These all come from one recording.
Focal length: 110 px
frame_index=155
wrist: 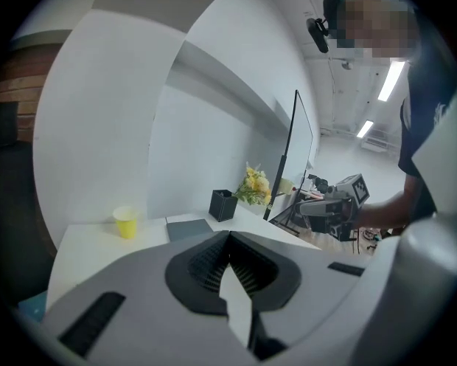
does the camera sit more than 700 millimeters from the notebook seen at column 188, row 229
No

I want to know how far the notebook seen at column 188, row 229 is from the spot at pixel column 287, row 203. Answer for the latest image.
2762 millimeters

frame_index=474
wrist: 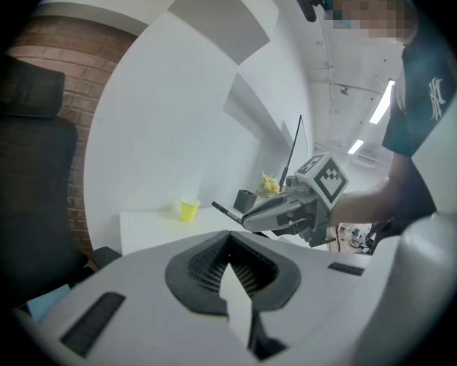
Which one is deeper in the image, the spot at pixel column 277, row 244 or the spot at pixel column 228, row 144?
The spot at pixel column 228, row 144

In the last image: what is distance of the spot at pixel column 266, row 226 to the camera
167 millimeters

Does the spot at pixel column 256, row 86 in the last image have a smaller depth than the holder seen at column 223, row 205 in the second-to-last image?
No

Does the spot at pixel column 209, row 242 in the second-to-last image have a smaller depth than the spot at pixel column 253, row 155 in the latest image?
Yes

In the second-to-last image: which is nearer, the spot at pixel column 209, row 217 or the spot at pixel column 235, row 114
The spot at pixel column 209, row 217

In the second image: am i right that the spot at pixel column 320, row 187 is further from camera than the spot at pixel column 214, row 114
No

